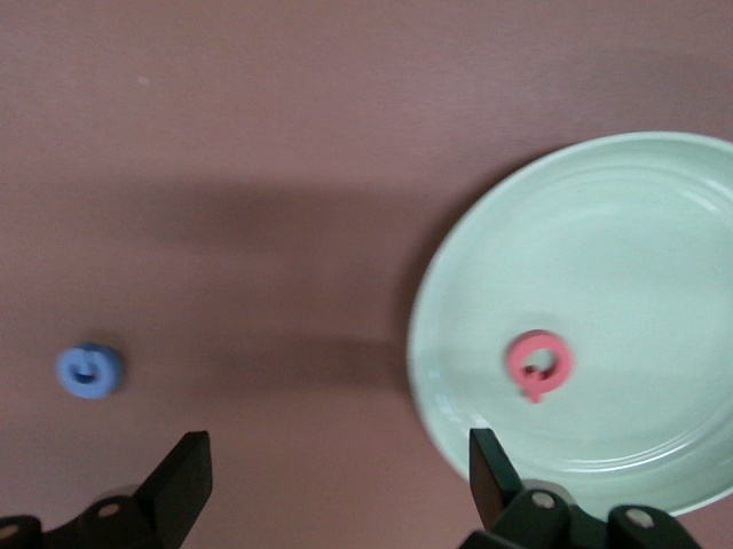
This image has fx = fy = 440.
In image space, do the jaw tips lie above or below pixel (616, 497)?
above

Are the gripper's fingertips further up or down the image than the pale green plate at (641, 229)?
down

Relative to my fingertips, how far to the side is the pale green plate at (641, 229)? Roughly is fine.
14 cm right

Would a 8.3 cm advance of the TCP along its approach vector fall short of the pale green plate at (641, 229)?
no

